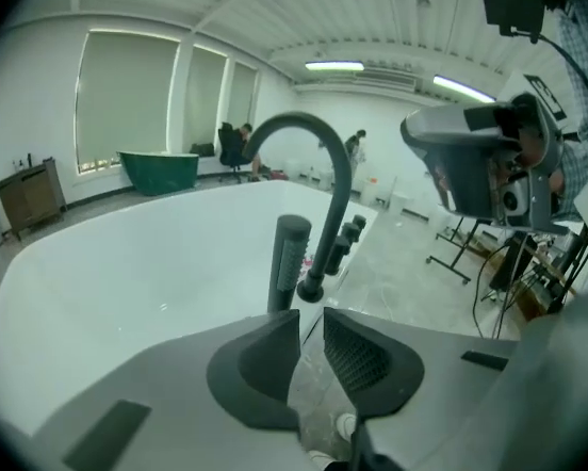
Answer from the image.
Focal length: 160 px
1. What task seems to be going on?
Possibly reaching for the bathtub's faucet or hand shower
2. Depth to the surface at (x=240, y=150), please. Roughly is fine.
About 9 ft.
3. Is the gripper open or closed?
Slightly open
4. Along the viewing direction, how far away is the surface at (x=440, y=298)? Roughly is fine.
About 4 ft.
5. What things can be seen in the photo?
White bathtub, black faucet, hand shower, green tub, wooden cabinet, window blinds, office chair, people, ceiling lights, another gripper device
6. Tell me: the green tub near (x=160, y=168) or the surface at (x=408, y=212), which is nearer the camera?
The green tub near (x=160, y=168).
